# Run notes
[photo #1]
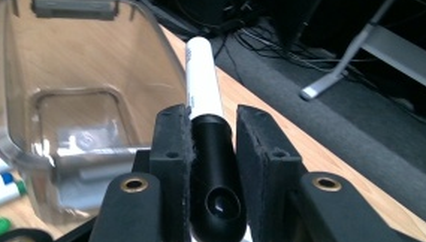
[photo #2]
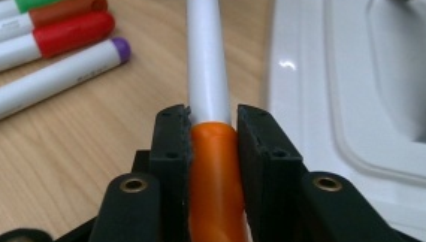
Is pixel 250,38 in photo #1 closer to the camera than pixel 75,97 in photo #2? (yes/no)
No.
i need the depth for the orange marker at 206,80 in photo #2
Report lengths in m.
0.12 m.
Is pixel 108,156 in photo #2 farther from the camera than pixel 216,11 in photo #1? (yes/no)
No.
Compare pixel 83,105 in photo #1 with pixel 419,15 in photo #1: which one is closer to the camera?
Pixel 83,105 in photo #1.
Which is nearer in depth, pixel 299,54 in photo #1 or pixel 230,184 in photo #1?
Pixel 230,184 in photo #1.
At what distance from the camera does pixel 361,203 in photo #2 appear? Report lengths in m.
0.07 m.
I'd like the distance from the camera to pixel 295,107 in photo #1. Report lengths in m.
1.71 m.
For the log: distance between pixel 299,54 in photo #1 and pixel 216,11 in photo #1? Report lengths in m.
0.65 m.
